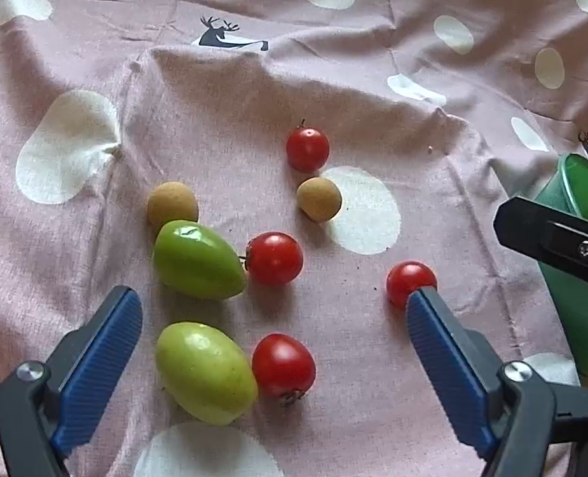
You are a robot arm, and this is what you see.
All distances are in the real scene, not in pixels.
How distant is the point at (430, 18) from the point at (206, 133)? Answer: Estimated: 39.4 centimetres.
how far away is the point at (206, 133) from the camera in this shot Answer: It's 23.6 centimetres away.
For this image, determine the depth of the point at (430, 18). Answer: The depth is 44.5 centimetres.
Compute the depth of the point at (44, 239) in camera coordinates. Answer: Its depth is about 14.4 centimetres.
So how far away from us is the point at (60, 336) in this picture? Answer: Estimated at 12.1 centimetres.
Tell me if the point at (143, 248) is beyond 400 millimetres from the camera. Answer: No.
